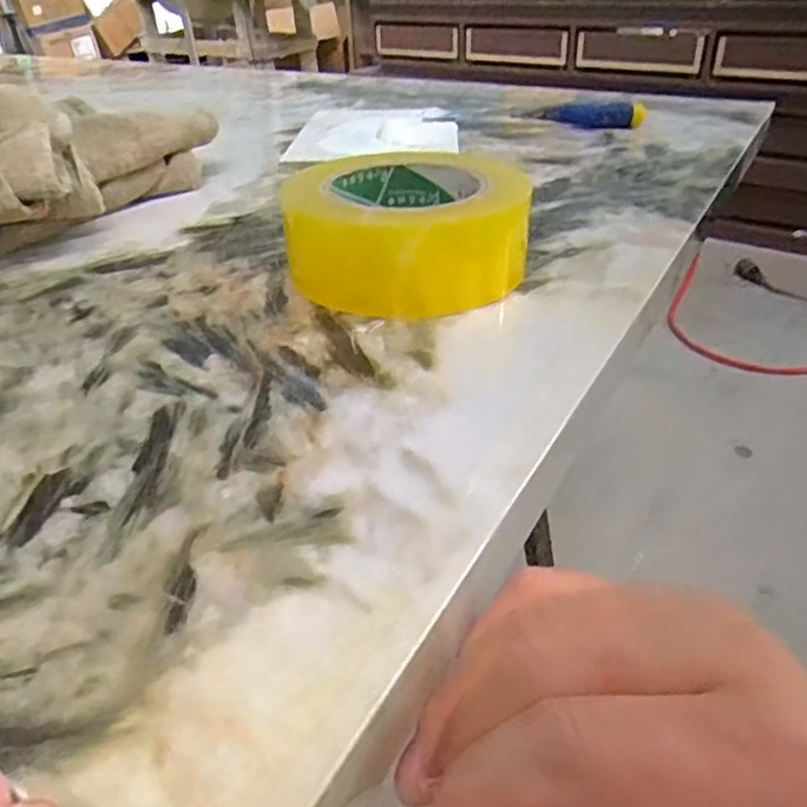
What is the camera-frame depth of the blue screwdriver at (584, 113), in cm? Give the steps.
Edges: (521, 115), (647, 115)
True size across the line of sight: about 10.8 cm
Size in pixels = 647 - 521 = 126 px
Focal length: about 680 px
Depth = focal length * true size / size in pixels = 680 * 10.8 / 126 = 58.3 cm
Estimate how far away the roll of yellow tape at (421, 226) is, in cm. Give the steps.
Edges: (283, 231), (529, 231)
True size across the line of sight: about 12.1 cm
Size in pixels = 529 - 283 = 246 px
Depth = focal length * true size / size in pixels = 680 * 12.1 / 246 = 33.4 cm
